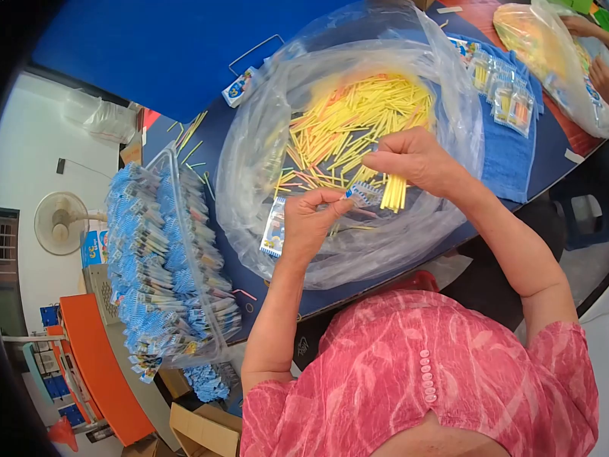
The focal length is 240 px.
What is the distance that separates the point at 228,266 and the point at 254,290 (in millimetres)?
86

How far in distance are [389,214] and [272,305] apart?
0.239 m

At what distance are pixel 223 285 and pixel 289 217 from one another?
0.248 metres

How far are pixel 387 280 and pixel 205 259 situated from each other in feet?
1.170

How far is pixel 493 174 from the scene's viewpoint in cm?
30.2

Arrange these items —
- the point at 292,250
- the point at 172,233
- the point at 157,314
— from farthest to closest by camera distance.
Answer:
the point at 172,233, the point at 157,314, the point at 292,250

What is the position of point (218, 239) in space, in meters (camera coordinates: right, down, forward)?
(-0.195, 0.025, 0.506)

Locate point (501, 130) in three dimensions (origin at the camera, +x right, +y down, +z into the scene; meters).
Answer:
(0.360, -0.191, 0.293)

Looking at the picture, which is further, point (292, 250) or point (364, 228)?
point (364, 228)

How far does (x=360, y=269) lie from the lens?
1.164 ft

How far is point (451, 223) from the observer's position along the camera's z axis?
31.4 centimetres

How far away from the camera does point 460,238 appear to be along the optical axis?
0.323 metres

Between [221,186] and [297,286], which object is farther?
[221,186]

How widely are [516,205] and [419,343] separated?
30.7cm

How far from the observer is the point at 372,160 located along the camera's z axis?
0.232 meters

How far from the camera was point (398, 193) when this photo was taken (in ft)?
0.784

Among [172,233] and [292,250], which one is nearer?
[292,250]

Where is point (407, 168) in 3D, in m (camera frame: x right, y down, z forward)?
(0.104, -0.063, 0.220)

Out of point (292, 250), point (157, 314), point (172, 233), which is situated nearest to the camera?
point (292, 250)

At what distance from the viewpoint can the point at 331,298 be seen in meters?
0.406

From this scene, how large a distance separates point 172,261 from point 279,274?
292 mm

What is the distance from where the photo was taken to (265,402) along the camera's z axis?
0.234 metres

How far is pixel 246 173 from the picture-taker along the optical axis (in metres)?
0.426
